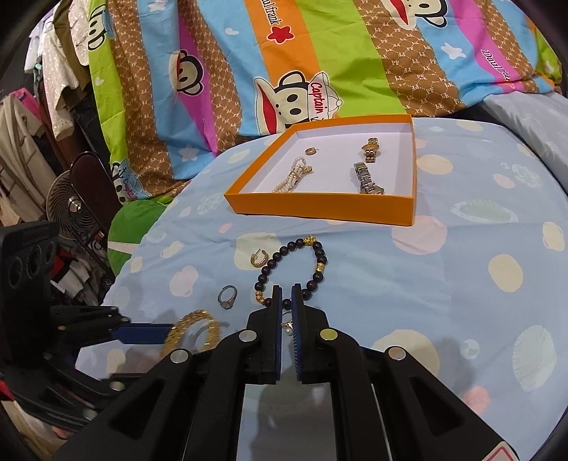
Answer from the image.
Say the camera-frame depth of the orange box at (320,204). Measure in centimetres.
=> Maybe 19.4cm.
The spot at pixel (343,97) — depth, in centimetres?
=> Its depth is about 41.9cm.
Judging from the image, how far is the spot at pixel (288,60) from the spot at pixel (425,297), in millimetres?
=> Roughly 562mm.
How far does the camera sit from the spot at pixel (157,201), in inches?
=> It's roughly 22.9in from the lens.
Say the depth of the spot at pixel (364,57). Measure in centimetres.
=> About 34.0cm.
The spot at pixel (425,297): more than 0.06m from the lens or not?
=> yes
